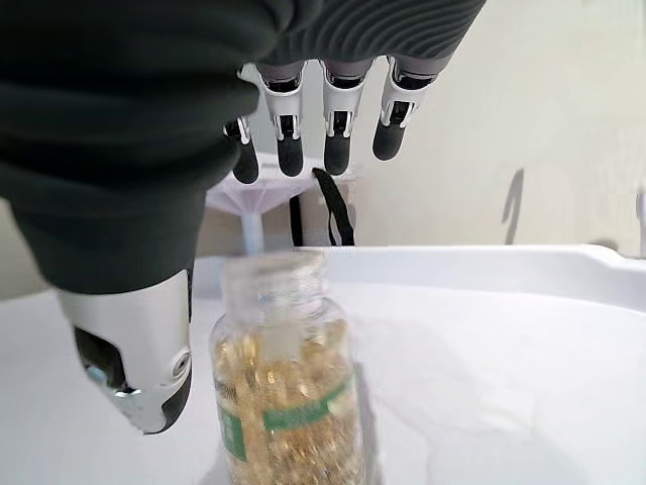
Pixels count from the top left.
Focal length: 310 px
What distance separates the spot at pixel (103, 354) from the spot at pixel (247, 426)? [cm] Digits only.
6.6
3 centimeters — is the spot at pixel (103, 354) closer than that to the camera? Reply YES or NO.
NO
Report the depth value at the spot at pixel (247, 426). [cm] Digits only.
10.9
